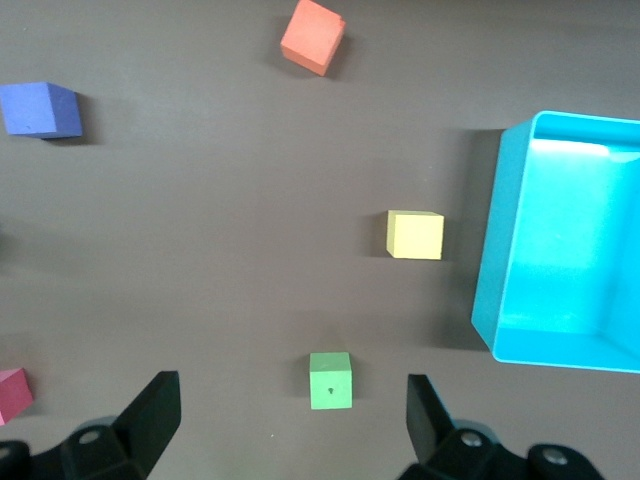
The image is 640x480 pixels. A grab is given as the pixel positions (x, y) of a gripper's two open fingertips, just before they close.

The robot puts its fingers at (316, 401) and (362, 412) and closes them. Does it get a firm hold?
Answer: No

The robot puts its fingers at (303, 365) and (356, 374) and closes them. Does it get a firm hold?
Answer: Yes

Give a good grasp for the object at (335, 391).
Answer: [[304, 379], [355, 378]]

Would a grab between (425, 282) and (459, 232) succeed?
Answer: No

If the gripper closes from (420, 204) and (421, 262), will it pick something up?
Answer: Yes

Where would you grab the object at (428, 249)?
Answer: [[412, 264], [422, 202]]

